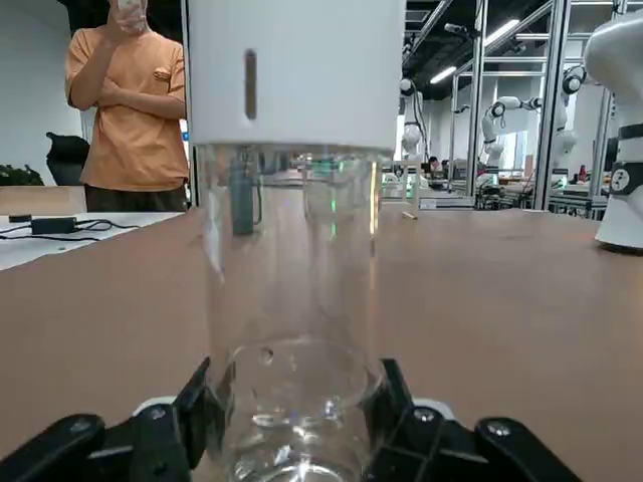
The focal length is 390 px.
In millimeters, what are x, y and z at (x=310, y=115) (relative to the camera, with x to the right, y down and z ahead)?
(-3, -31, 94)

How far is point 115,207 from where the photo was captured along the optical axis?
4.858 ft

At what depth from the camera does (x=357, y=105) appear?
3.76 inches

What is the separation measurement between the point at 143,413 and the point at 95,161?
63.99 inches

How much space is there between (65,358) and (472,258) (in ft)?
1.771

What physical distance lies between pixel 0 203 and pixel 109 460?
1.476 metres

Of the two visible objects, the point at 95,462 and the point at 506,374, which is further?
the point at 506,374

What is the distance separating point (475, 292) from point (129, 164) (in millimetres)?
1428

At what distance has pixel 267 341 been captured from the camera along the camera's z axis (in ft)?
0.360

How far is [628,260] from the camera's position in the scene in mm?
595

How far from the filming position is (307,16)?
0.088m

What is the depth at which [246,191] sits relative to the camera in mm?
100

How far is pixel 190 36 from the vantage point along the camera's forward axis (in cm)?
9.7

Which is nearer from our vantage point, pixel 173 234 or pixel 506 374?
pixel 506 374

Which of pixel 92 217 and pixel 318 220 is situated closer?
pixel 318 220

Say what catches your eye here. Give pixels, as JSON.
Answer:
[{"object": "clear bottle", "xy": [291, 320]}]

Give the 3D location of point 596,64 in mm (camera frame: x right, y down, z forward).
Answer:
(472, -315, 668)

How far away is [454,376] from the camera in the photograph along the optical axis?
261mm
